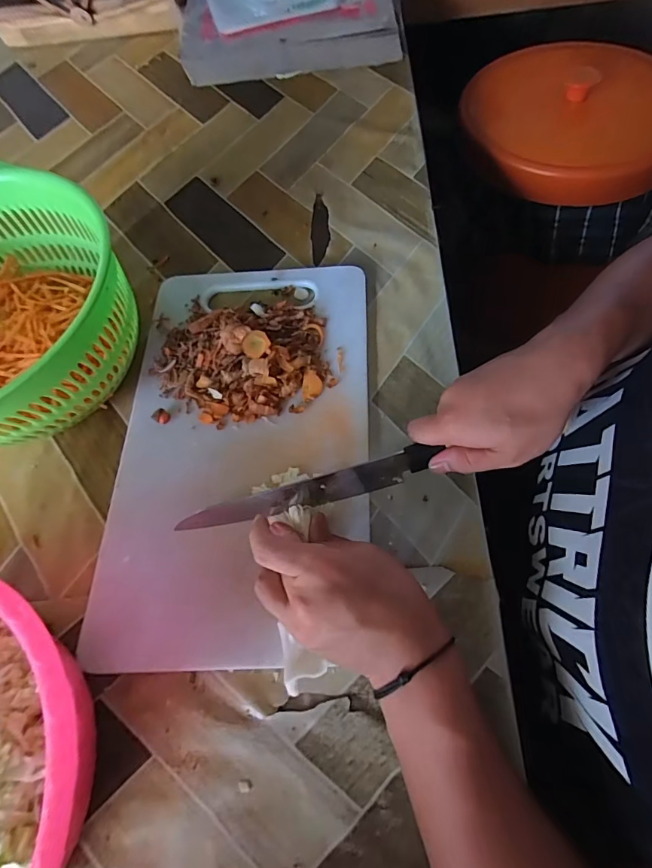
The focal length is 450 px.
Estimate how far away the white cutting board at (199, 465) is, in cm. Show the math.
Edges: (288, 269), (196, 671)
Actual size: about 33.9 cm
Size in pixels = sqrt((288 - 196)^2 + (671 - 269)^2) = 412 px
Distance = focal length * actual size / size in pixels = 450 * 33.9 / 412 = 37.0 cm
